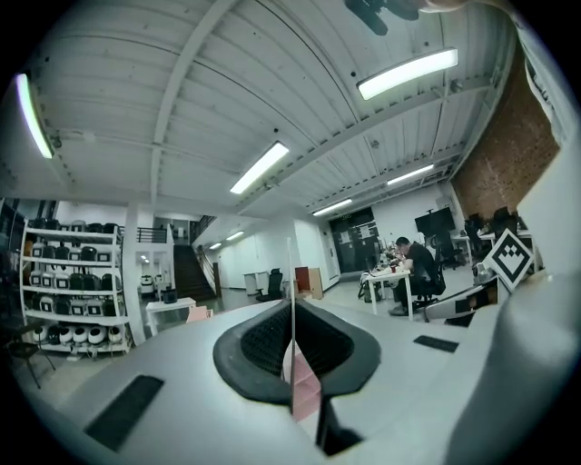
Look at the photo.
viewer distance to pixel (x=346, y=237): 4.9m
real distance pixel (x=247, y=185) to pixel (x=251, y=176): 0.2m
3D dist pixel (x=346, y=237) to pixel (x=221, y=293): 5.0m
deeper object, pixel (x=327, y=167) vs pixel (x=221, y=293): pixel (x=221, y=293)
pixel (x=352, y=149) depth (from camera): 2.1m
